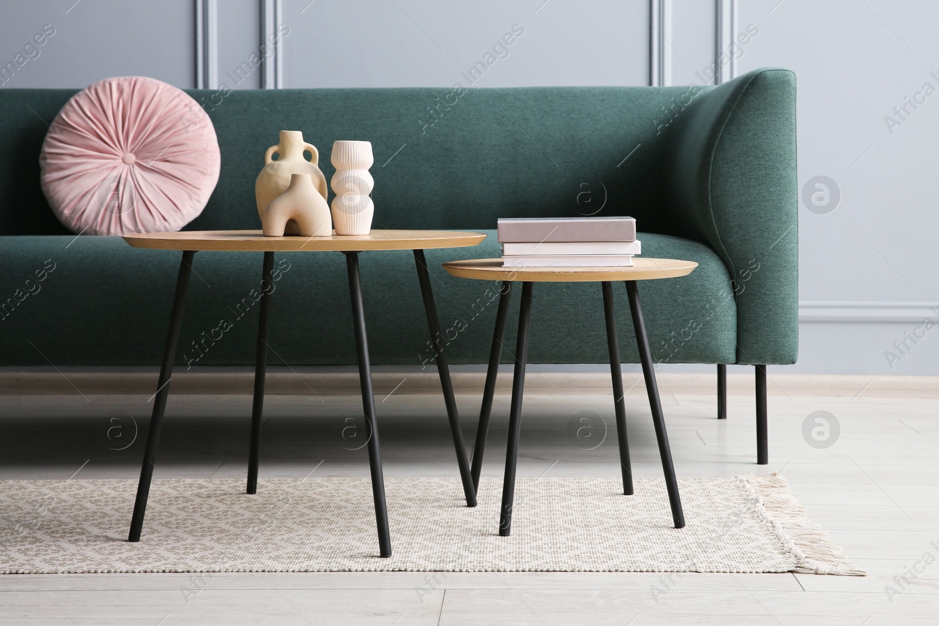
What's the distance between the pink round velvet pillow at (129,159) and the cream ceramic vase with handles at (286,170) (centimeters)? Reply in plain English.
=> The estimated distance from the cream ceramic vase with handles at (286,170) to the pink round velvet pillow at (129,159) is 107.9 centimeters.
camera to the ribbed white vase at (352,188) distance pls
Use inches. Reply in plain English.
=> In camera coordinates, the ribbed white vase at (352,188) has a depth of 90.7 inches.
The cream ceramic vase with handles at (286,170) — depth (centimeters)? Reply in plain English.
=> The distance from the camera to the cream ceramic vase with handles at (286,170) is 230.3 centimeters.
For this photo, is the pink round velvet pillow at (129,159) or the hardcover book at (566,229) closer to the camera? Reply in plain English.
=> Looking at the pink round velvet pillow at (129,159) and the hardcover book at (566,229), what sits nearer the lens is the hardcover book.
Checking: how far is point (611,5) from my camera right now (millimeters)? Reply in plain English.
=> Point (611,5) sits 3720 millimeters from the camera.
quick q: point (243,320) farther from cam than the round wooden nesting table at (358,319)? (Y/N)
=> Y
